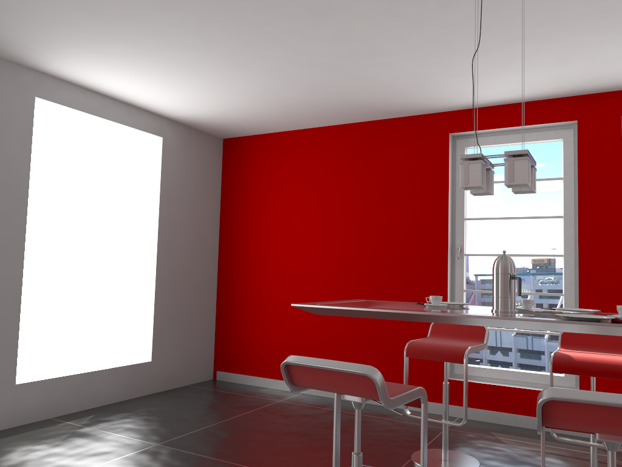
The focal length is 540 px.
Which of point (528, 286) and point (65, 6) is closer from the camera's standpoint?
point (65, 6)

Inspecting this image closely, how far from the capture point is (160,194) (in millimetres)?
5096

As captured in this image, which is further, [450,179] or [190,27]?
[450,179]

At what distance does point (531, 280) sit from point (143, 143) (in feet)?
12.3

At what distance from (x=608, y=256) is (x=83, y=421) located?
411cm

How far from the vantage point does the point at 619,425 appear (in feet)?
4.77

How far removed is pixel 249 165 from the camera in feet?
18.8

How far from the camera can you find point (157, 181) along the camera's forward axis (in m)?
5.12

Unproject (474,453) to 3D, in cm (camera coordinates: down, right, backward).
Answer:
(145, 108, -356)

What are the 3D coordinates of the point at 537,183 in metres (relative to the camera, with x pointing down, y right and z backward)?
(-0.41, 1.86, -4.43)

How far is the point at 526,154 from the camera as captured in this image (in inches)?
95.2

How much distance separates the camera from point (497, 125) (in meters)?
4.50

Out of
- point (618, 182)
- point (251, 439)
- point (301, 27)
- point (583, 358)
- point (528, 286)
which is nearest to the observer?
point (583, 358)

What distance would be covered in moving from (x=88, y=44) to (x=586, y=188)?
3.73 metres

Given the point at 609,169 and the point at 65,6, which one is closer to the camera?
the point at 65,6

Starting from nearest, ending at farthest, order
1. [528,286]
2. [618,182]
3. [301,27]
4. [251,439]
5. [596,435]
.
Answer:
1. [596,435]
2. [301,27]
3. [251,439]
4. [618,182]
5. [528,286]

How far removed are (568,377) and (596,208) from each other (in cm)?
133

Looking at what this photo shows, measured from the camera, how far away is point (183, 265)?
536 centimetres

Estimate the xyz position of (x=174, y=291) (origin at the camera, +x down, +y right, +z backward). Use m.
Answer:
(0.57, -1.33, -5.25)

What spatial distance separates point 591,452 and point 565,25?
241cm

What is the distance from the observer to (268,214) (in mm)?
5553

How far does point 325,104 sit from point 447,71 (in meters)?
1.18

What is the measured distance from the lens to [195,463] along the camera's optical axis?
127 inches
